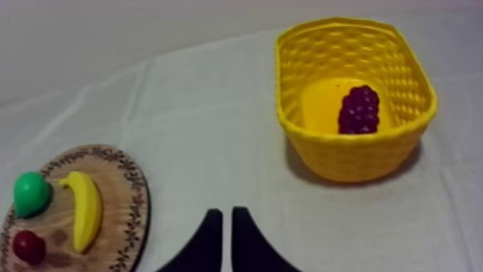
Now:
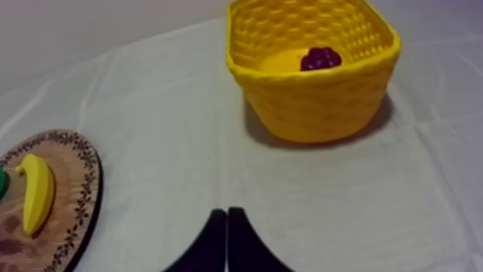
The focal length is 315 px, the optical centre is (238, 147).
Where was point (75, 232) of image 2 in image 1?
[126, 253]
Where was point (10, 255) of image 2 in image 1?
[59, 268]
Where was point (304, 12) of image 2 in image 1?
[347, 44]
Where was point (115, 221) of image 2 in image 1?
[165, 245]
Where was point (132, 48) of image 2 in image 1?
[171, 59]
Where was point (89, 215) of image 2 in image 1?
[139, 238]
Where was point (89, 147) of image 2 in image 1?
[135, 168]
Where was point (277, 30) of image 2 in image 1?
[320, 59]
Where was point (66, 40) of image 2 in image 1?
[103, 46]
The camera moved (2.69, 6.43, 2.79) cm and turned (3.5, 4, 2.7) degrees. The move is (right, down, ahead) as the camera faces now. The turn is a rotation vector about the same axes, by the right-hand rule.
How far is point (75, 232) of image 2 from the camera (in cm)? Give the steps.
In image 1: (126, 253)
Lens distortion: too large to triangulate
Depth: about 30.4 cm
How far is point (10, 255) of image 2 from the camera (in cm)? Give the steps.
In image 1: (59, 268)
Lens distortion: too large to triangulate
Depth: about 30.4 cm
